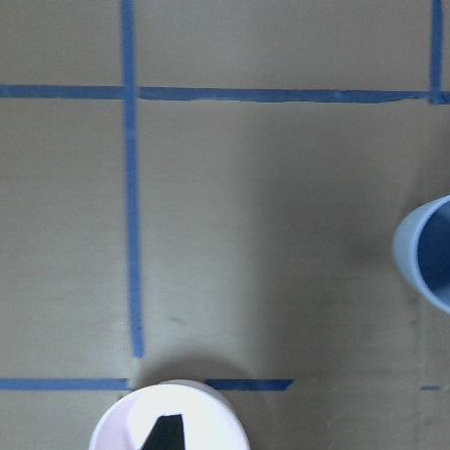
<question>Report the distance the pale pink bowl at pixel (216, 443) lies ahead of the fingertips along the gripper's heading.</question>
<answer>approx. 0.230 m</answer>
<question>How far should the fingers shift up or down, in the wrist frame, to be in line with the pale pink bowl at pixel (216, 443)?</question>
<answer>down by 0.134 m</answer>
